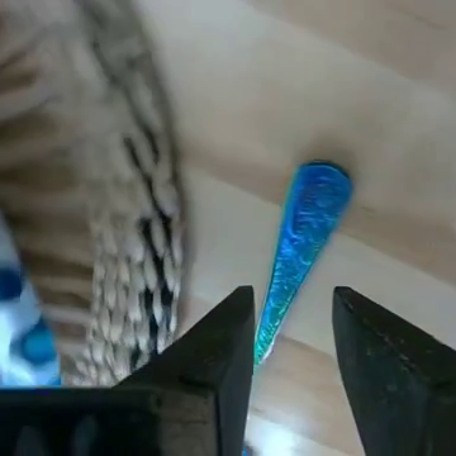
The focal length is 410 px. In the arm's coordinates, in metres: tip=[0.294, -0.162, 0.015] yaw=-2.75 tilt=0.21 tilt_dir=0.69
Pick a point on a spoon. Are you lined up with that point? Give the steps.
Spoon: at (294, 253)
Going straight down, the gripper lands at: (301, 271)
Offset right in the picture ≈ -0.003 m
Offset up in the picture ≈ 0.007 m
Picture right, in the arm's axes = (cos(yaw), sin(yaw)) = (cos(-2.75), sin(-2.75)) = (-0.924, -0.382)
Picture up, in the arm's axes = (-sin(yaw), cos(yaw)) = (0.382, -0.924)
Move = offset right × picture right + offset up × picture up = -0.003 × (-0.924, -0.382) + 0.007 × (0.382, -0.924) = (0.005, -0.005) m
Goal = tip + move = (0.294, -0.162) + (0.005, -0.005) = (0.299, -0.167) m
Length of the move = √(0.005² + (-0.005)²) = 0.007 m
Lined up (within 0.02 m)? 0.007 < 0.02, so yes
